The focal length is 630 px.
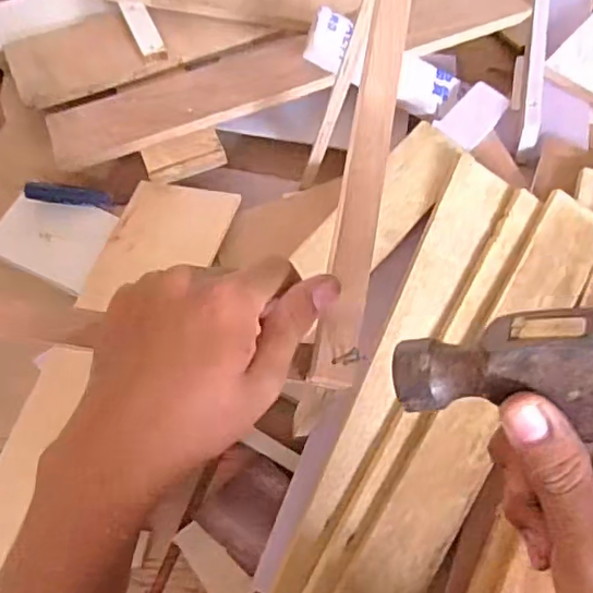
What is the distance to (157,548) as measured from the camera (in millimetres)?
666

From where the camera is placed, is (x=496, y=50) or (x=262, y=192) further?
(x=496, y=50)

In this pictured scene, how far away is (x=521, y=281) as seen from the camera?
67.4 cm

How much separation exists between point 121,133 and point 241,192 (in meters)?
0.180

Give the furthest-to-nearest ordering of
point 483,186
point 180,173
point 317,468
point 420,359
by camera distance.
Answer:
point 180,173
point 483,186
point 317,468
point 420,359

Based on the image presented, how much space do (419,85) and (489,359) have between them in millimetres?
662

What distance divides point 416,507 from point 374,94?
1.333 feet

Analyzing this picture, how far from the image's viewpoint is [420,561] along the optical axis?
601 millimetres

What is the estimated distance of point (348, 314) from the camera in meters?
0.333

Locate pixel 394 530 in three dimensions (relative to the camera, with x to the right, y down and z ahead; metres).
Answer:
(0.096, 0.230, 0.609)

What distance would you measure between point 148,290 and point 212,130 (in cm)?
54.1

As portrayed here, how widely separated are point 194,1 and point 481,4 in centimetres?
39.5

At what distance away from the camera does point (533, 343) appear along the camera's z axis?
0.751ft

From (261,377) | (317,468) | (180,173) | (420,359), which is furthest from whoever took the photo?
(180,173)

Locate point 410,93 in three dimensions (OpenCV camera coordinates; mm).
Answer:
(147, -260, 818)

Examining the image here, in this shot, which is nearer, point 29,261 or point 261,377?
point 261,377

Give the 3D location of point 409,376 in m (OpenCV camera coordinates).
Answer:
(0.046, 0.033, 0.254)

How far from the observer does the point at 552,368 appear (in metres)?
0.226

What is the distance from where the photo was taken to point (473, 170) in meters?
0.702

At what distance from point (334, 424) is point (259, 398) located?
365mm

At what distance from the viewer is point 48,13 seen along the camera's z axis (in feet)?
2.807

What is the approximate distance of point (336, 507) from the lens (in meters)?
0.623

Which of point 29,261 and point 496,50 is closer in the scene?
point 29,261
